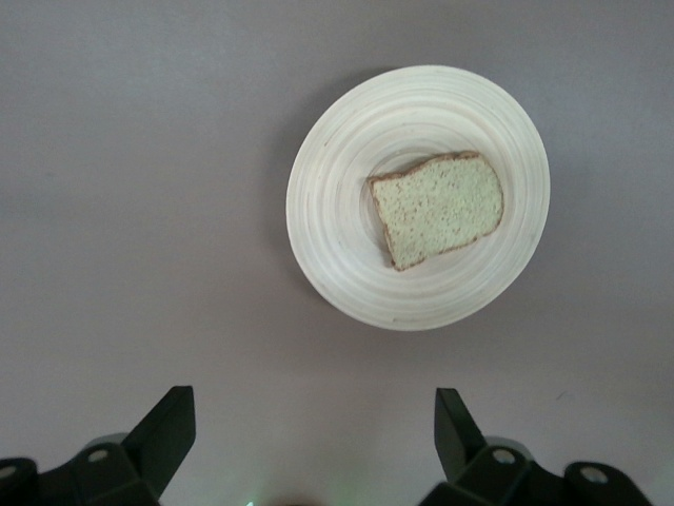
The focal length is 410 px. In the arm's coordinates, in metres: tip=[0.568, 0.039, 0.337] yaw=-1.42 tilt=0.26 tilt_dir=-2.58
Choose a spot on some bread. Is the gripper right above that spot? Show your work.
Bread: at (436, 206)
Where the gripper would land: (301, 226)
Error right in the image ~ 0.157 m
Error up in the image ~ 0.016 m
Image right, in the arm's axes = (cos(yaw), sin(yaw)) = (cos(-1.42), sin(-1.42)) = (0.150, -0.989)
Image up, in the arm's axes = (-sin(yaw), cos(yaw)) = (0.989, 0.150)
Move = error right * image right + error up * image up = 0.157 * (0.150, -0.989) + 0.016 * (0.989, 0.150) = (0.039, -0.153) m
Target = tip + move = (0.568, 0.039) + (0.039, -0.153) = (0.607, -0.114) m
Distance to move = sqrt(0.039**2 + (-0.153)**2) = 0.158 m
Lined up (within 0.02 m)? 0.158 >= 0.02, so no
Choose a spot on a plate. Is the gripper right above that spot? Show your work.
Plate: at (411, 115)
Where the gripper would land: (301, 226)
Error right in the image ~ 0.125 m
Error up in the image ~ 0.116 m
Image right, in the arm's axes = (cos(yaw), sin(yaw)) = (cos(-1.42), sin(-1.42)) = (0.150, -0.989)
Image up, in the arm's axes = (-sin(yaw), cos(yaw)) = (0.989, 0.150)
Move = error right * image right + error up * image up = 0.125 * (0.150, -0.989) + 0.116 * (0.989, 0.150) = (0.133, -0.106) m
Target = tip + move = (0.568, 0.039) + (0.133, -0.106) = (0.701, -0.067) m
Distance to move = sqrt(0.133**2 + (-0.106)**2) = 0.170 m
Lined up (within 0.02 m)? 0.170 >= 0.02, so no
